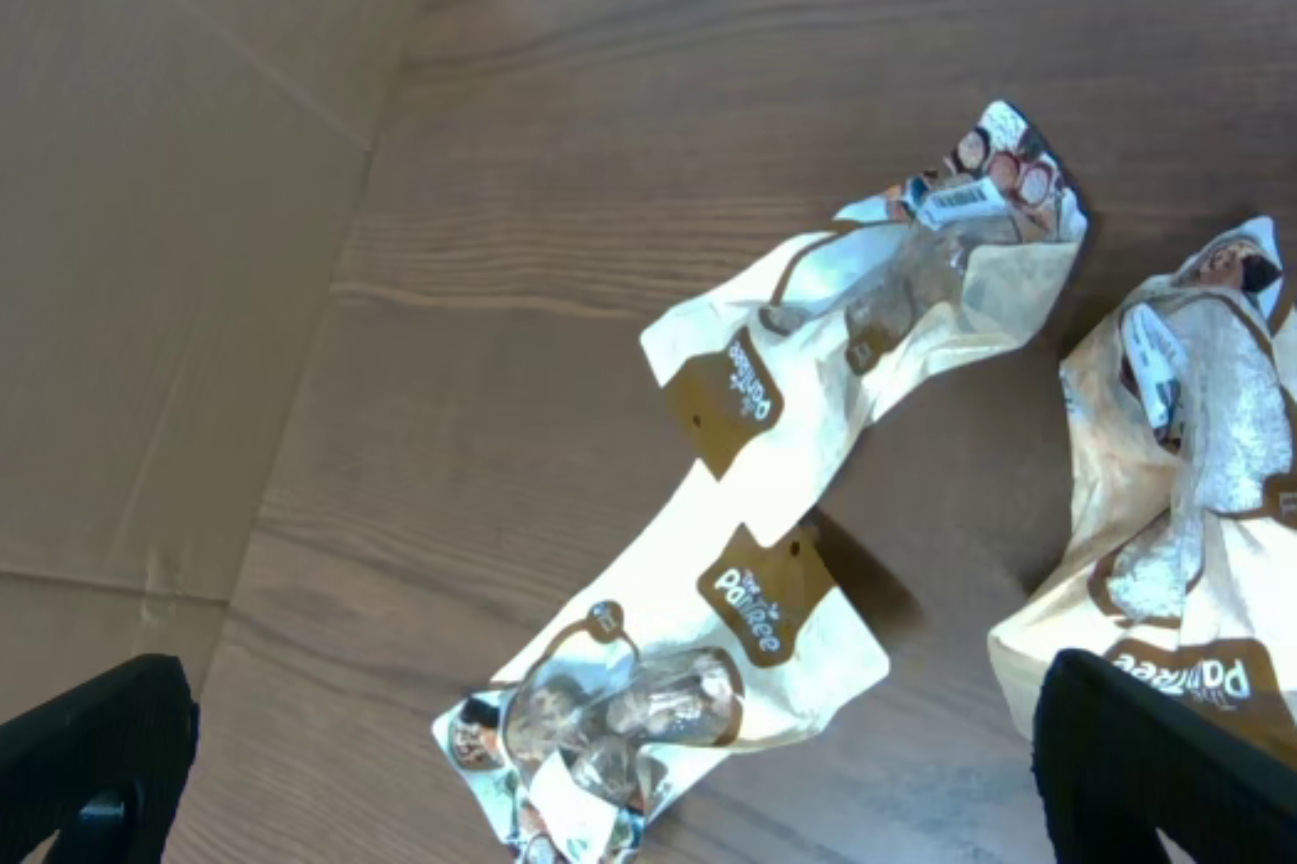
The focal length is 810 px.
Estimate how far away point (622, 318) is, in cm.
50.2
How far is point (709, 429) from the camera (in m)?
0.429
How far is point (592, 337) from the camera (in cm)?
50.9
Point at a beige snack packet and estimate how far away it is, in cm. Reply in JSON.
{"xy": [894, 295], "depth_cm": 38.1}
